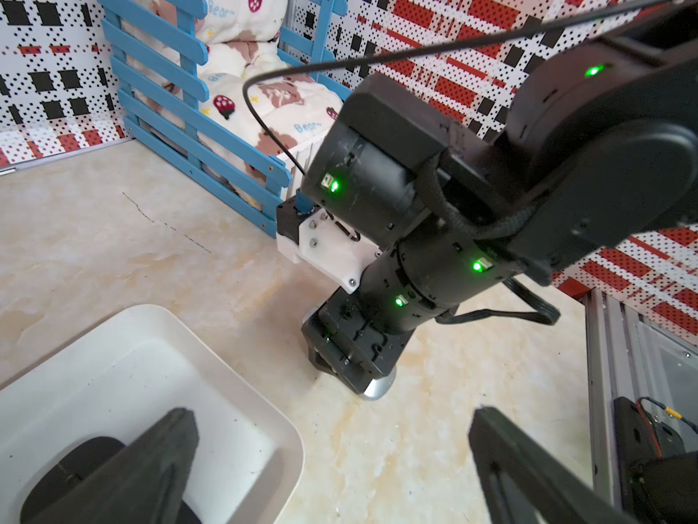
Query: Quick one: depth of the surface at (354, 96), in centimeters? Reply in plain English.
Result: Somewhere near 12.6 cm.
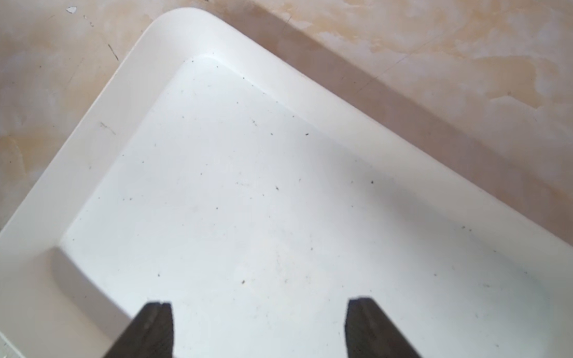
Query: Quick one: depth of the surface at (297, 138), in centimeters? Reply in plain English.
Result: Somewhere near 21.7 cm.
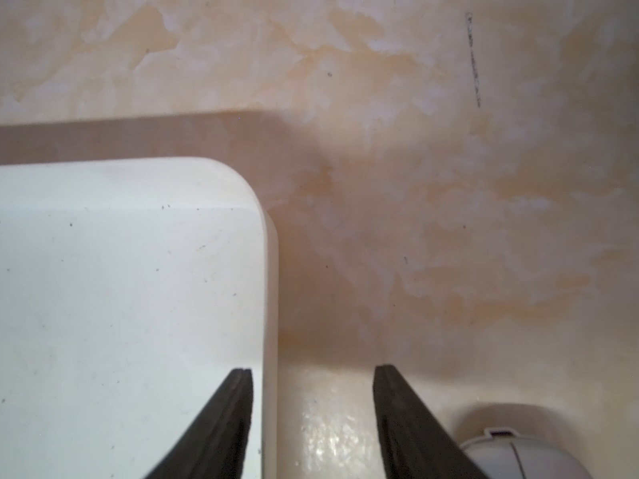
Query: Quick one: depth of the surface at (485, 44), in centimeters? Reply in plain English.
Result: Somewhere near 12.8 cm.
